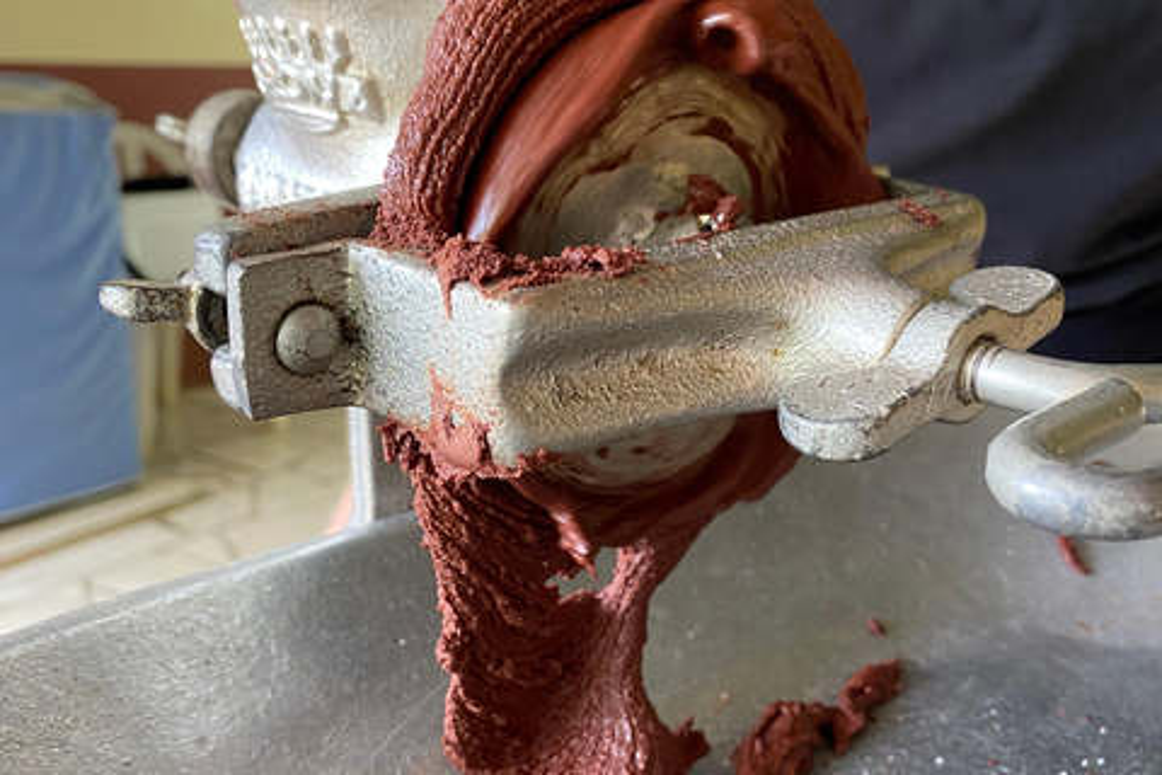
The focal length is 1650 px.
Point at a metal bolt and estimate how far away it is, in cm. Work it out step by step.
Position in the image: (308, 340)
Opposite edges: (291, 369), (325, 308)
Size in pixels = √((325 − 291)² + (369 − 308)²) = 70 px
Physical size ≈ 1.3 cm
Depth = focal length × physical size / size in pixels = 1650 × 1.3 / 70 = 30.6 cm
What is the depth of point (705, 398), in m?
0.310
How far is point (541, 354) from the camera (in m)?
0.292
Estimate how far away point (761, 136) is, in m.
0.357
